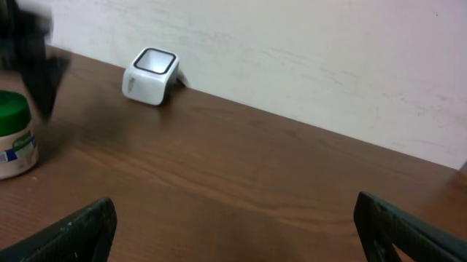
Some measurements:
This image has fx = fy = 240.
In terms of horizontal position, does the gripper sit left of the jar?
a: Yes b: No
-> b
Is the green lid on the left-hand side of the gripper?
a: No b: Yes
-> b
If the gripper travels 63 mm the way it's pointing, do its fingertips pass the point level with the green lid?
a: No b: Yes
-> a
